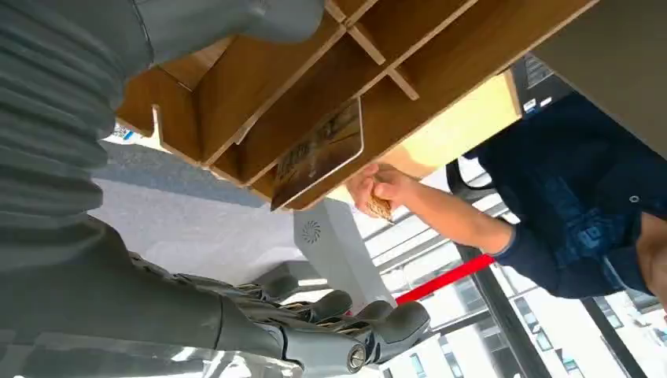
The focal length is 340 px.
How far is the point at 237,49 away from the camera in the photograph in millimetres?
178

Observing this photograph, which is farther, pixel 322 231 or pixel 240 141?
pixel 322 231

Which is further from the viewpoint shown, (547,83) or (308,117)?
(547,83)

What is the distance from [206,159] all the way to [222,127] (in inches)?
0.74

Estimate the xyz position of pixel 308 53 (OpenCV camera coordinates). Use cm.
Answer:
(-1.1, -5.7, 14.1)

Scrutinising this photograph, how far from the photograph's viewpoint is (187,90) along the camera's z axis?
19.4 cm

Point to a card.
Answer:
[318, 154]

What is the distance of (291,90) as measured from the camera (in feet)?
0.590

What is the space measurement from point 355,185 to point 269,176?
11.68 inches

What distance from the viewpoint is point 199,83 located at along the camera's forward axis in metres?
0.195

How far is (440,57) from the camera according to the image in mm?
158

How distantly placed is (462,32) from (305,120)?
0.083 metres

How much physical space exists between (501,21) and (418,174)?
0.418 meters

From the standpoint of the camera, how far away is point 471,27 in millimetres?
151

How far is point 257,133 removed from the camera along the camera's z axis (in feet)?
0.617

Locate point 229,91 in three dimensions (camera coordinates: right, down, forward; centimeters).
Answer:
(-5.4, -5.1, 17.4)

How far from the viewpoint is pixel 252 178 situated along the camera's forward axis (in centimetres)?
18.4

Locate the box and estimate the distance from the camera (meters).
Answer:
(259,94), 0.157 meters

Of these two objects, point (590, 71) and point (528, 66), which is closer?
point (590, 71)
